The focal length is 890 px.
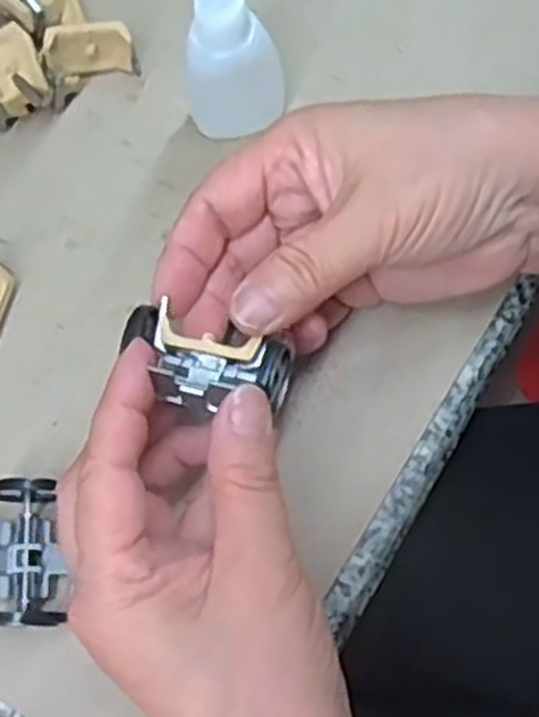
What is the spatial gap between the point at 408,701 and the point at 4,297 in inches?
10.21

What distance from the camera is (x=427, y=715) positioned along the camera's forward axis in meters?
0.404

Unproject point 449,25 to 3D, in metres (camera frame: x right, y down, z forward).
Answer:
(0.070, -0.128, 0.363)

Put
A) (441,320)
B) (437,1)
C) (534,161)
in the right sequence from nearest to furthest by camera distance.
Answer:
(534,161), (441,320), (437,1)

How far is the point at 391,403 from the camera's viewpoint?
31.6 centimetres

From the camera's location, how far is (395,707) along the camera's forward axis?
0.411 m

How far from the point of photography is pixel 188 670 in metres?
0.221

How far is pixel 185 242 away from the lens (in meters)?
0.291

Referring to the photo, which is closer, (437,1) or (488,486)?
(437,1)

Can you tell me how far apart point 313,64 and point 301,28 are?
16 mm

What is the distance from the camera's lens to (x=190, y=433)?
0.932ft

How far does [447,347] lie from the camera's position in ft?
1.053

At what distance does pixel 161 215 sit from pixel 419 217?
113 mm

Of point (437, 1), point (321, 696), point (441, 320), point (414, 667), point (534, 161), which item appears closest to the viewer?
point (321, 696)

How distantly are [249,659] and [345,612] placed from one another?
0.082 meters

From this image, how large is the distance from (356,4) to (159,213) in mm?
115

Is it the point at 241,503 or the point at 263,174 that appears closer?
the point at 241,503

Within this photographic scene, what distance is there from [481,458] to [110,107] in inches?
9.40

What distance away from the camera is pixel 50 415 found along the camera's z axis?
0.323 metres

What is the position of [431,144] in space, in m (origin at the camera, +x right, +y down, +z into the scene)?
(0.048, -0.062, 0.269)

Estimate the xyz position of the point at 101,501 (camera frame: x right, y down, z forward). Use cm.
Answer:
(-4.5, 3.9, 23.7)

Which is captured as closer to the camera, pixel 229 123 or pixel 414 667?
pixel 229 123

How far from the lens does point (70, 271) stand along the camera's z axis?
1.111 feet
